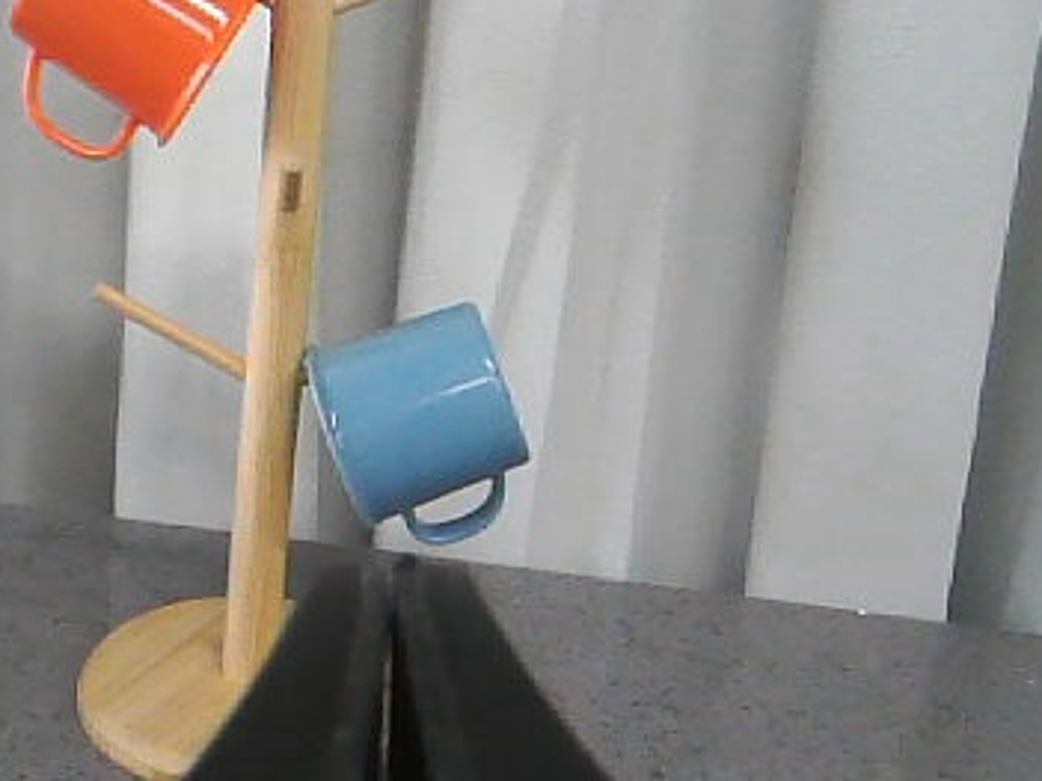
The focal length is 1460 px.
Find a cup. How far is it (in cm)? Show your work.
Location: (414, 405)
Edges: (335, 460), (513, 401)
Apparent span = √((513 − 335)² + (460 − 401)²) = 188 px
True span ≈ 6.8 cm
Distance from the camera = focal length × true span ÷ apparent span = 1460 × 6.8 ÷ 188 = 52.8 cm
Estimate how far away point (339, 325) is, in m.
0.71
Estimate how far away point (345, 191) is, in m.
0.70
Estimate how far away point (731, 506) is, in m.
0.72
